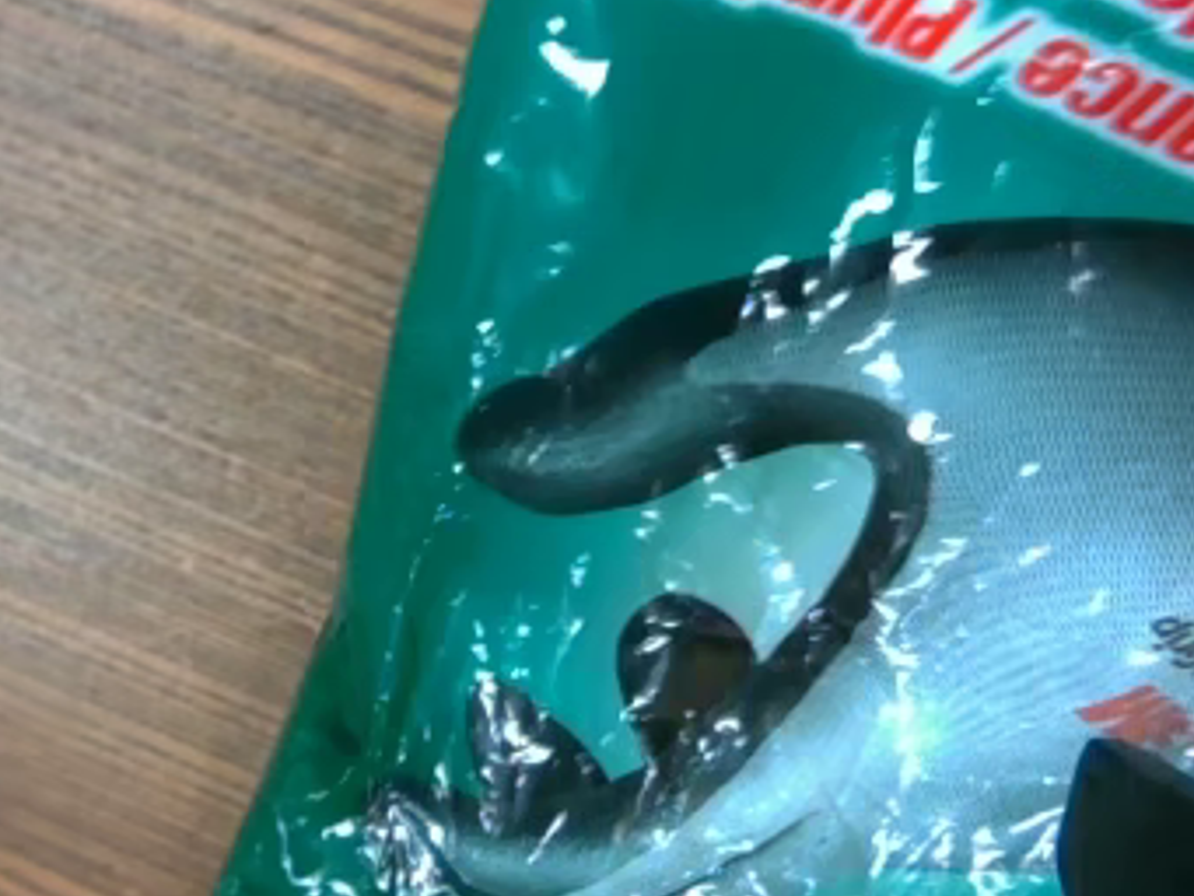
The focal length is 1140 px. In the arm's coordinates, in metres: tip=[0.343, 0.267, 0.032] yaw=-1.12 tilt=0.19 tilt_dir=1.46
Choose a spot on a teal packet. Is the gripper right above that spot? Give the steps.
Teal packet: pixel (1013, 397)
Going straight down, the gripper lands at: (562, 607)
Gap right in the picture ≈ 0.043 m
Gap up in the picture ≈ 0.027 m
Picture right, in the arm's axes = (cos(yaw), sin(yaw)) = (cos(-1.12), sin(-1.12)) = (0.436, -0.900)
Picture up, in the arm's axes = (-sin(yaw), cos(yaw)) = (0.900, 0.436)
Move = gap right × picture right + gap up × picture up = 0.043 × (0.436, -0.900) + 0.027 × (0.900, 0.436) = (0.043, -0.027) m
New position = tip + move = (0.343, 0.267) + (0.043, -0.027) = (0.386, 0.240) m
Length of the move = √(0.043² + (-0.027)²) = 0.051 m
Lined up (within 0.02 m)? 0.051 ≥ 0.02, so no
